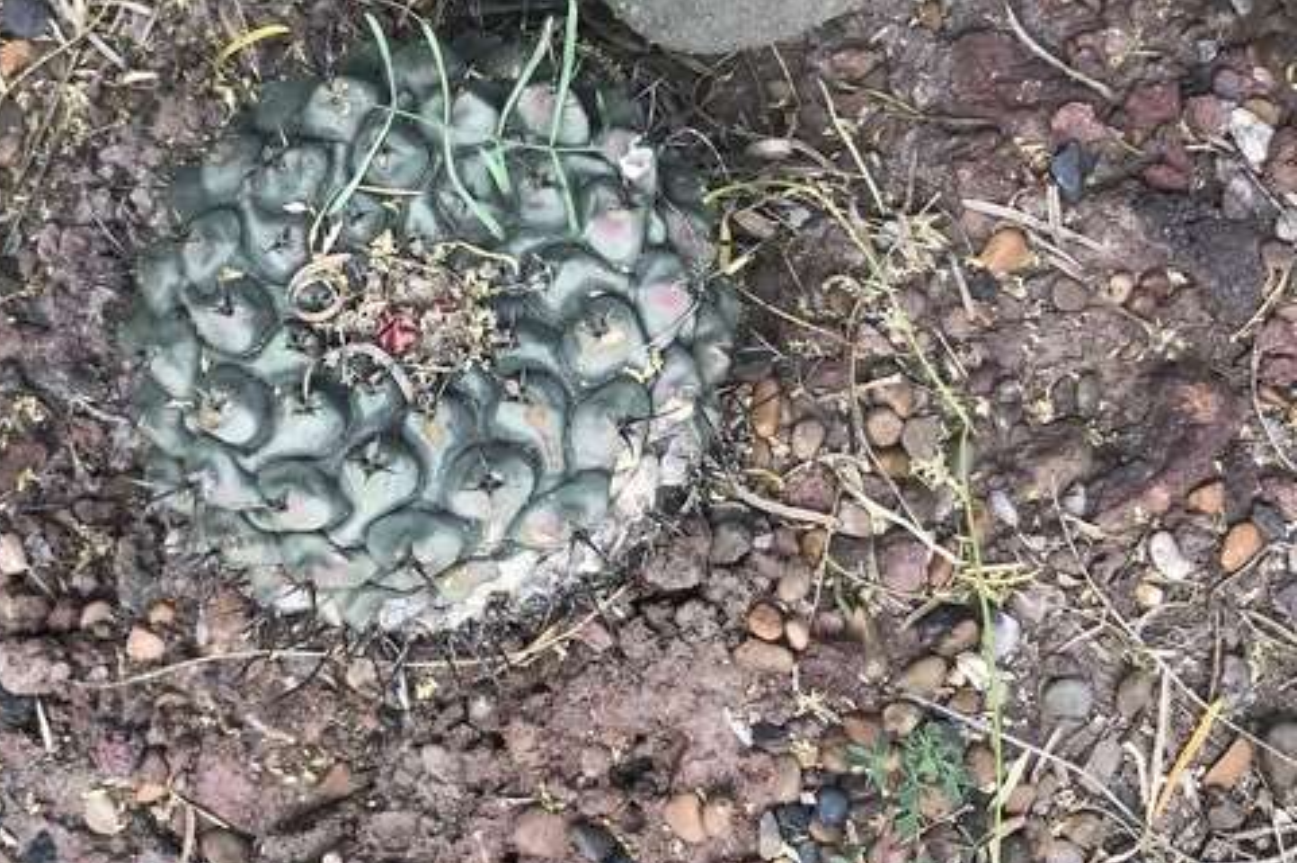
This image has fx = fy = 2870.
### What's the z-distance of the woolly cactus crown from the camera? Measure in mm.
555 mm.

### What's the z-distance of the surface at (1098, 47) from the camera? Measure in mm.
676 mm.

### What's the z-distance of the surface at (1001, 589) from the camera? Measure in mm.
667 mm.

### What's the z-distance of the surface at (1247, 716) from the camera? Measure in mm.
666 mm.

